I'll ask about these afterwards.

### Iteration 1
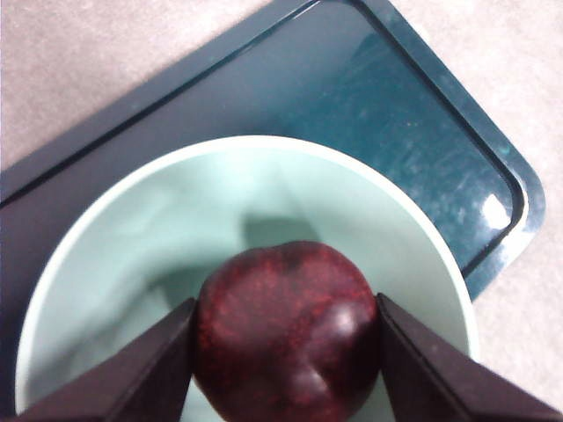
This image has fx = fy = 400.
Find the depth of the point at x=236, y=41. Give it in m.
Approx. 0.183 m

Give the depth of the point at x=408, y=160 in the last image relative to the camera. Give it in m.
Approx. 0.189 m

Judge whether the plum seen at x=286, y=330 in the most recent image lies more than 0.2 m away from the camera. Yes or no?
No


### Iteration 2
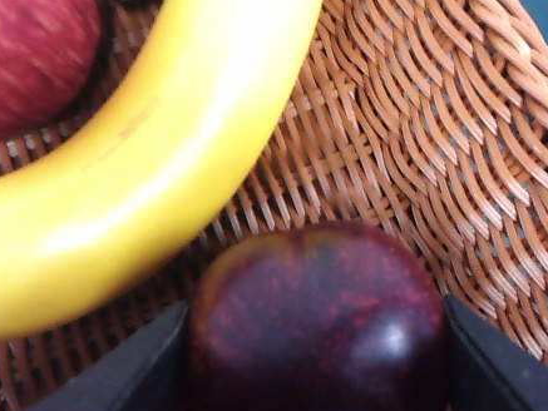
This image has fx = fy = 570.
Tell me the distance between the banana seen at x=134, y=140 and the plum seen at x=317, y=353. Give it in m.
Approx. 0.071 m

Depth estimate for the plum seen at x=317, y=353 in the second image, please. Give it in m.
Approx. 0.095 m

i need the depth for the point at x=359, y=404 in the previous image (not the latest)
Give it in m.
Approx. 0.101 m


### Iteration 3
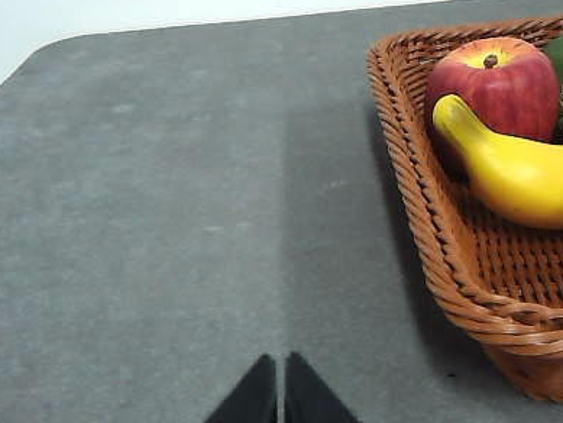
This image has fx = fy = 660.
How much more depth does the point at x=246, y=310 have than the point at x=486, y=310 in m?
Approx. 0.102 m

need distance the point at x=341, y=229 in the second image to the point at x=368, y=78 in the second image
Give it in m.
Approx. 0.088 m

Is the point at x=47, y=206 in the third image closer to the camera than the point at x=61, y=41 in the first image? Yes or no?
No

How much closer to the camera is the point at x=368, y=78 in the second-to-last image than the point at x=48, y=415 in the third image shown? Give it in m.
0.083 m

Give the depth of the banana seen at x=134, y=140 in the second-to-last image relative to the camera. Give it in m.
Approx. 0.138 m

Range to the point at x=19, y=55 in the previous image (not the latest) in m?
Approx. 0.140 m

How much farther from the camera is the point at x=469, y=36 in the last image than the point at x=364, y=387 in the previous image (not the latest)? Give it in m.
0.327 m

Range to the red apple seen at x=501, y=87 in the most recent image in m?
Approx. 0.324 m

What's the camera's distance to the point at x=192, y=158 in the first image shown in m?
Approx. 0.111 m

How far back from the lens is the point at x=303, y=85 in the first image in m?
Approx. 0.186 m

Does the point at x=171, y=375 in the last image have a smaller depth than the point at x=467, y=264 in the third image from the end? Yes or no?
No

